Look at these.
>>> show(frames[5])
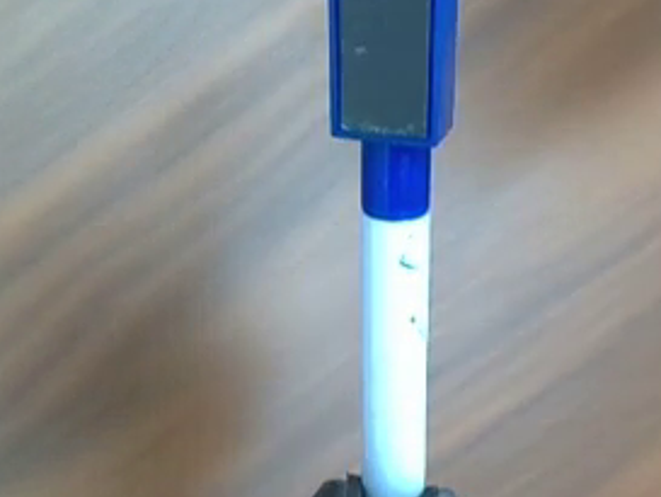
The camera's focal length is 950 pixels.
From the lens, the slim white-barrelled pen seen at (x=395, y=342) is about 12.6 cm away.
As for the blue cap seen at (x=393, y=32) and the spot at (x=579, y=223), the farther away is the spot at (x=579, y=223).
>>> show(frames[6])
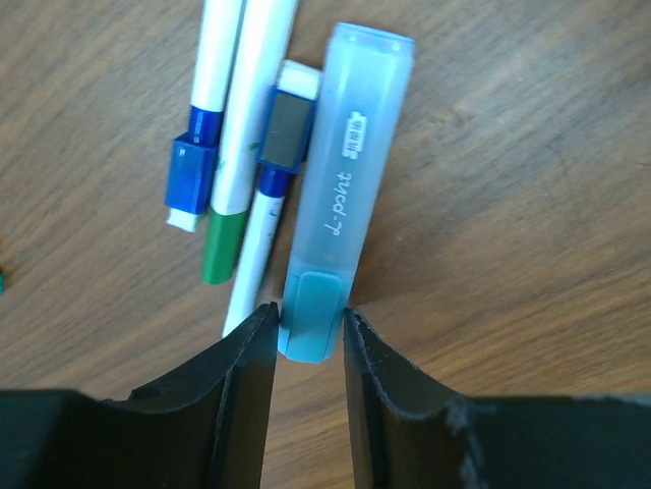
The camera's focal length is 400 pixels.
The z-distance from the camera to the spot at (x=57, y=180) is 13.9 cm.
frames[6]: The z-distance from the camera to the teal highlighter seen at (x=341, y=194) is 11.8 cm.
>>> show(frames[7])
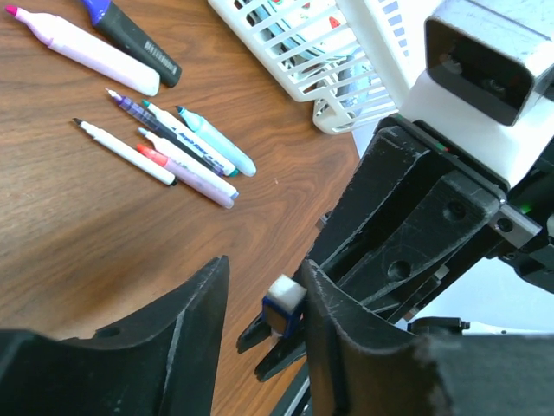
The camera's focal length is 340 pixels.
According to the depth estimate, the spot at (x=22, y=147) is 20.8 cm from the camera.
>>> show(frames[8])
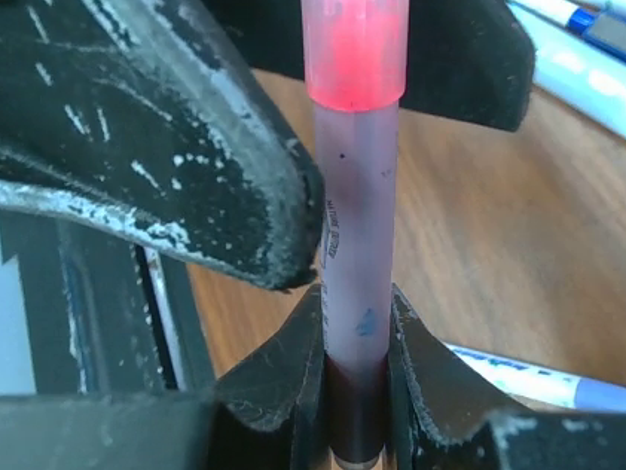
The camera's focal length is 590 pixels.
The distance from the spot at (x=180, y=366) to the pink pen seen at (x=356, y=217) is 29.3 cm.
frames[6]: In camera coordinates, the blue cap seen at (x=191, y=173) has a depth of 12.1 cm.
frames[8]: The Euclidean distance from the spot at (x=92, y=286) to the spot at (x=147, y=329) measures 5.8 cm.
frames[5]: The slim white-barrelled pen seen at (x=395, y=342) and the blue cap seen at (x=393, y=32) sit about 4.0 cm from each other.
